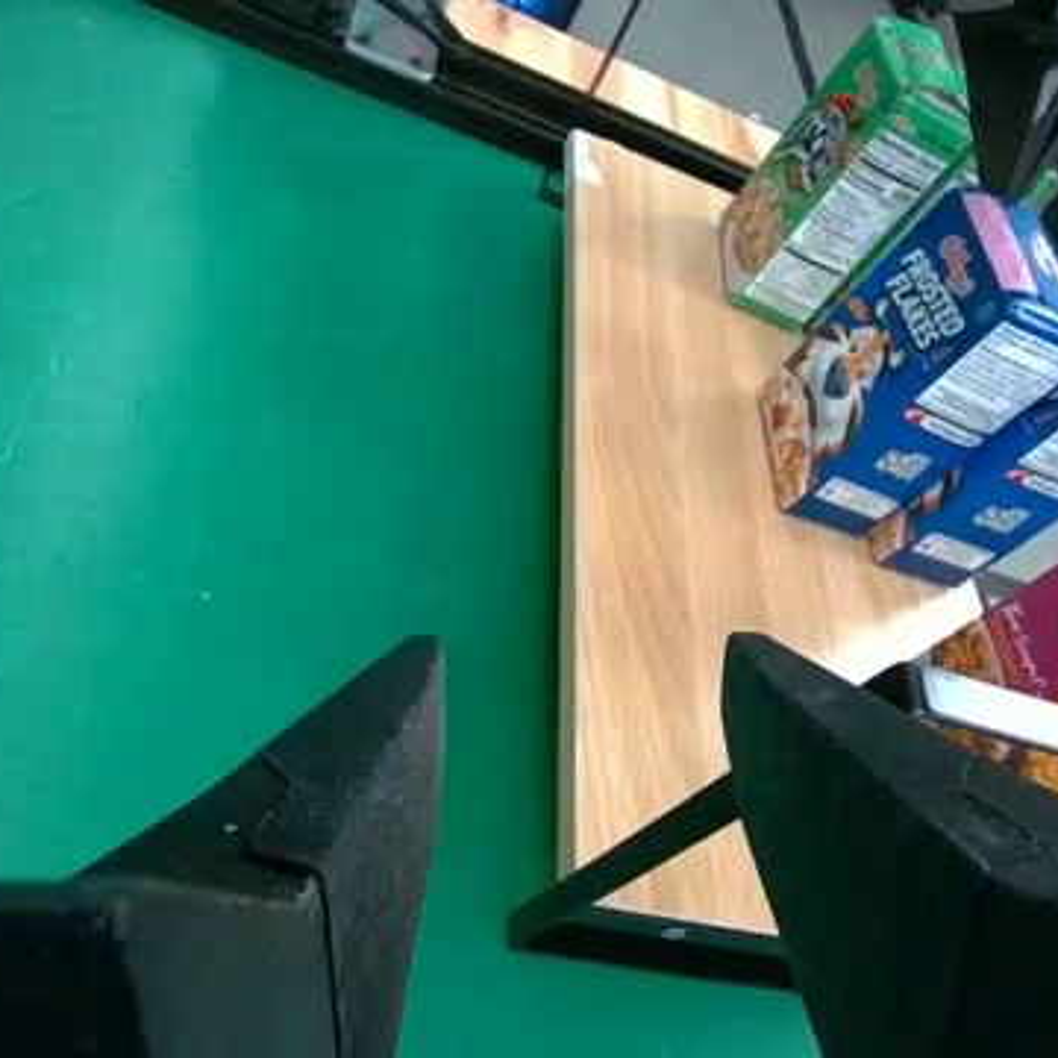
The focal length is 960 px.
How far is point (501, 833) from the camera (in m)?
0.31
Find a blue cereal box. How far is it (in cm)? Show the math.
Pixel: (947, 342)
Edges: (777, 491), (1050, 246)
Span in pixels = √((1050 - 777)² + (491 - 246)²) = 367 px
Actual span ≈ 13.0 cm
Distance = focal length × actual span / span in pixels = 960 × 13.0 / 367 = 34.0 cm
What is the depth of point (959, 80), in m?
0.40
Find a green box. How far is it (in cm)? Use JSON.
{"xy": [868, 151], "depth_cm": 39.3}
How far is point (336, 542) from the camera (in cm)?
35.0
